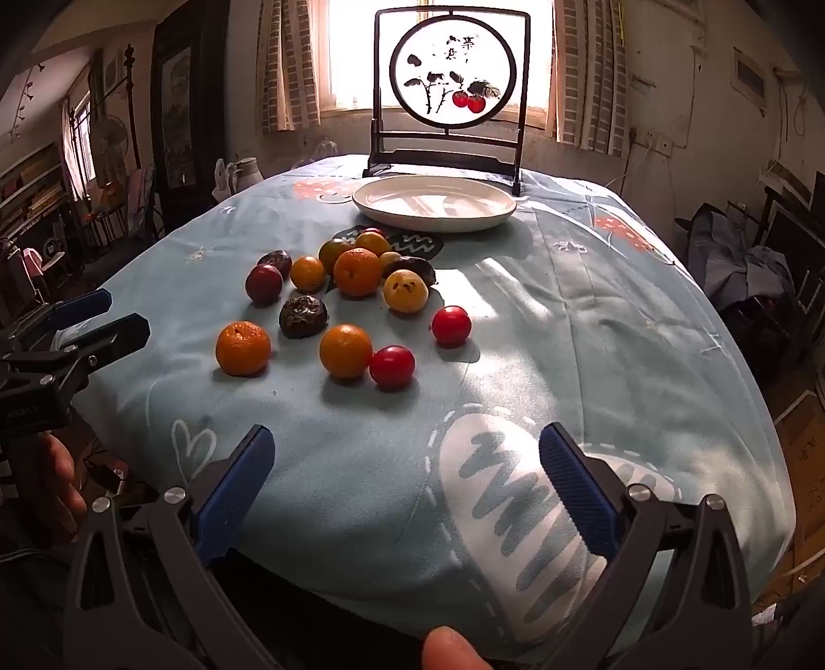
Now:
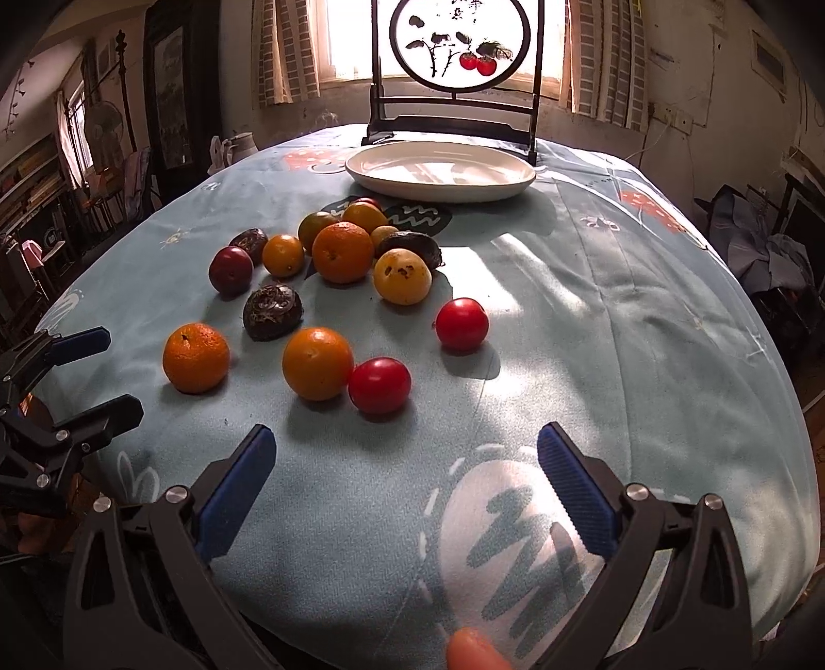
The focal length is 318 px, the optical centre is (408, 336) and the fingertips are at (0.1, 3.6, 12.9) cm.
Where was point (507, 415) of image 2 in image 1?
[485, 386]
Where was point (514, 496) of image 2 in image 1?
[490, 436]
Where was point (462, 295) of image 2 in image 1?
[452, 304]
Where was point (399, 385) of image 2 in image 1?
[407, 365]
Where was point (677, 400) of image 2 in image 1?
[624, 381]
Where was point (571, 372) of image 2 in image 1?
[534, 359]
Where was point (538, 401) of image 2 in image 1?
[508, 377]
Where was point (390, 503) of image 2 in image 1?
[402, 440]
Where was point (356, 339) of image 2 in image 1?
[372, 335]
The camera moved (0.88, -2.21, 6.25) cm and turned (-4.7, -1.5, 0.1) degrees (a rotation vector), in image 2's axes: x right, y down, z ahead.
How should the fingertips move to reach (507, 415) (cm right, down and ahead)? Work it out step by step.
Match in image 1: (485, 386)
Lens distortion: small
Without the rotation = (485, 386) rotated by (4.7, 1.5, -0.1) degrees = (493, 360)
Parallax in y = 360 - 415 = -55 px
Pixels from centre = 360 - 336 = 24 px
Depth = (focal length · move down - pixels from centre · move ahead) / parallax = (318 · (-2.21) - 24 · 6.25) / (-55) = (-702.78 - 150) / (-55) = -852.78 / (-55) = 15.5 cm
Right of the camera ≈ 5.1 cm
Down from the camera ≈ 4.1 cm
Offset = (right, down, depth) - fingertips = (5.1, 4.1, 15.5) - (0.1, 3.6, 12.9) = (5.0, 0.5, 2.6) cm
Would closing now pinch that exact spot? no
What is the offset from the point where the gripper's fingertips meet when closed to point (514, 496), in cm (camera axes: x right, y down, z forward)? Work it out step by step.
Match in image 1: (490, 436)
Lens distortion: too large to triangulate
Depth ≈ 11.3 cm
Right of the camera ≈ 4.3 cm
Down from the camera ≈ 6.5 cm
Offset = (right, down, depth) - fingertips = (4.3, 6.5, 11.3) - (0.1, 3.6, 12.9) = (4.2, 2.9, -1.6) cm
Would closing now pinch that exact spot? no
